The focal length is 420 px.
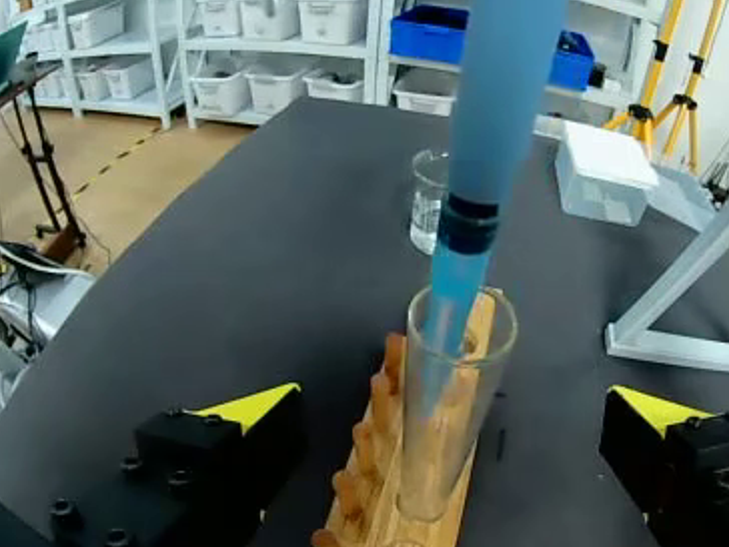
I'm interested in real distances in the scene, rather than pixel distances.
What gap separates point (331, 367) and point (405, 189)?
24.8 cm

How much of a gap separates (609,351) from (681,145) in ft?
7.242

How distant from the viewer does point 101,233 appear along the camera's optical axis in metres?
1.652

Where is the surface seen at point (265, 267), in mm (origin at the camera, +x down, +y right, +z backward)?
(-5, -93, -386)

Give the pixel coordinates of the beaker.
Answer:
[435, 195]

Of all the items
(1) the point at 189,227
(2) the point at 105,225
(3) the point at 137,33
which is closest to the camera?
(1) the point at 189,227

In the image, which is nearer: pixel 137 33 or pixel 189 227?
pixel 189 227

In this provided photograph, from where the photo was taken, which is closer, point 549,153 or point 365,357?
point 365,357

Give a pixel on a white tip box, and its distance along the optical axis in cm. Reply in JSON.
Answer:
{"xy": [607, 175], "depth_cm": 39.2}

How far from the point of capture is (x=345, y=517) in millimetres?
214

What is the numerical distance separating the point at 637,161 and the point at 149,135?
2635 mm

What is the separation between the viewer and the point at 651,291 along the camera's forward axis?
26.5cm

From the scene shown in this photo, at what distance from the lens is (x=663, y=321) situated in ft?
1.050

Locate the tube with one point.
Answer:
[443,427]

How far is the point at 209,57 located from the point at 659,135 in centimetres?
269.0

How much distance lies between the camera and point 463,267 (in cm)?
6.4

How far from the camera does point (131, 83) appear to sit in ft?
7.796

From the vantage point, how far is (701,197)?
410 millimetres

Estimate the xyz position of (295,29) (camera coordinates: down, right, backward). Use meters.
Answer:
(-1.181, -0.398, -1.831)

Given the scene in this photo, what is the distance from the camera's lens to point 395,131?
587mm
